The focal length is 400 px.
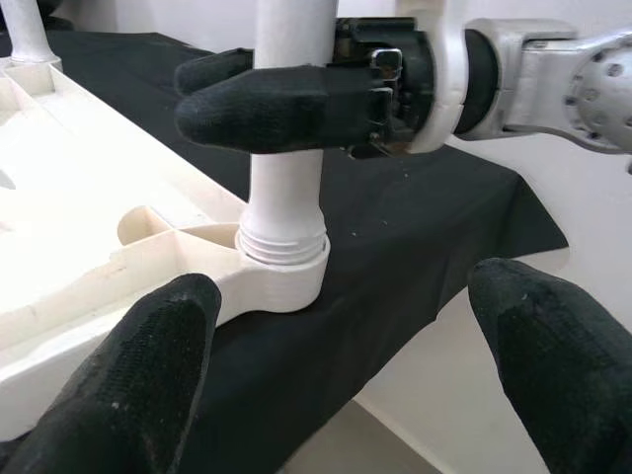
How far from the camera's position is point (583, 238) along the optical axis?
0.507 metres

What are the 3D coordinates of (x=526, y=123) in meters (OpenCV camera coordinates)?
(0.105, -0.058, 0.203)

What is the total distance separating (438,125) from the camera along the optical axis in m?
0.179

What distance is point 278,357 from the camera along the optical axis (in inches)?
10.26

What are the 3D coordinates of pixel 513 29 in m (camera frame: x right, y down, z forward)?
(0.089, -0.097, 0.185)

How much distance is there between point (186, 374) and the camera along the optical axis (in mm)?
75

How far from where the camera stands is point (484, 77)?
0.184 m

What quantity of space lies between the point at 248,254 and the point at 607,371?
0.231 metres

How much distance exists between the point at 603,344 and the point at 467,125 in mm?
155

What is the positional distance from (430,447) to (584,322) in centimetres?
92.8

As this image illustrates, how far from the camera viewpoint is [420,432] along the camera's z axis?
86.7cm

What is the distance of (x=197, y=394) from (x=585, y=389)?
2.75 inches

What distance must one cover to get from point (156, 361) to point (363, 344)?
0.276 meters

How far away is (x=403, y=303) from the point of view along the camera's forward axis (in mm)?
367

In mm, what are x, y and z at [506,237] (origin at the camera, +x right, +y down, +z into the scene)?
(246, -1, 533)

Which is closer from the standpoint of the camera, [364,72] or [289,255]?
[364,72]

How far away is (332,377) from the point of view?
305mm

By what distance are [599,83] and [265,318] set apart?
22.7 centimetres

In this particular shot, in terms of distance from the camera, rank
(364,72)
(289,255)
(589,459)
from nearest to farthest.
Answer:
(589,459), (364,72), (289,255)

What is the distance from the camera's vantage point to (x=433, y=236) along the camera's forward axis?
0.394m

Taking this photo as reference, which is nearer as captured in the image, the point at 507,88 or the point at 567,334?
the point at 567,334

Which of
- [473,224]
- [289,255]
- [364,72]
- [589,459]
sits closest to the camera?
[589,459]

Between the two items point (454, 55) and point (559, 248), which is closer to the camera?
point (454, 55)
